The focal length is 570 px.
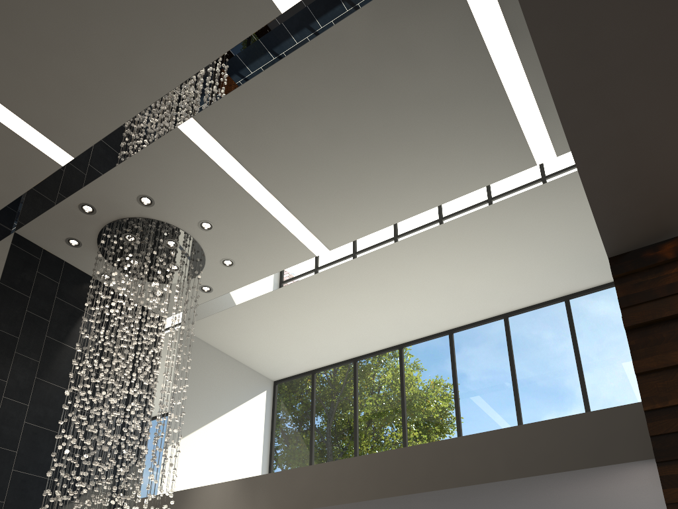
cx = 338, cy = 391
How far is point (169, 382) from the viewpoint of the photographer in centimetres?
632

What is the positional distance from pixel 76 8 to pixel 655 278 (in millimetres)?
4740

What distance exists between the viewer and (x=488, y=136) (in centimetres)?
556

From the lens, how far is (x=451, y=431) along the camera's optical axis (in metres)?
8.27

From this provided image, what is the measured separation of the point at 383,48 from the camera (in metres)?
4.75

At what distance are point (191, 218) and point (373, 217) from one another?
2111mm

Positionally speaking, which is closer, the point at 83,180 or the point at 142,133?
the point at 142,133

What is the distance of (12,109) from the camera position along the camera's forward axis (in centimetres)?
530

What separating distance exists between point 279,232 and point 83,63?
2608 mm

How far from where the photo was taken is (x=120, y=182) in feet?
20.1

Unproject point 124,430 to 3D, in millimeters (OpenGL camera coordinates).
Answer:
(-2150, -388, -5731)

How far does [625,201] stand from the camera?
6.50ft

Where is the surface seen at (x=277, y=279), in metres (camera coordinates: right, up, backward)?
(-0.84, 1.52, -7.70)

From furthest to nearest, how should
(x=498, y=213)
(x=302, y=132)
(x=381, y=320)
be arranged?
(x=381, y=320) > (x=498, y=213) > (x=302, y=132)

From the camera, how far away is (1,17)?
4.53m

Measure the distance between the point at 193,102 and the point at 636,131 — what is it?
4.55m

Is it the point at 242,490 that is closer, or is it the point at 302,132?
the point at 302,132

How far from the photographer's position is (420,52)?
15.7ft

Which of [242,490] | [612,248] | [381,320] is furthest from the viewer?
[381,320]

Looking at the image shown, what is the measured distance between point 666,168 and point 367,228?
5.12 m

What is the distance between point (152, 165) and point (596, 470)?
5224mm

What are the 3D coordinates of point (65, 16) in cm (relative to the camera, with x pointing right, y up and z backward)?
(-217, 297, -452)

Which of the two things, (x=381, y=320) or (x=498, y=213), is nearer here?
(x=498, y=213)
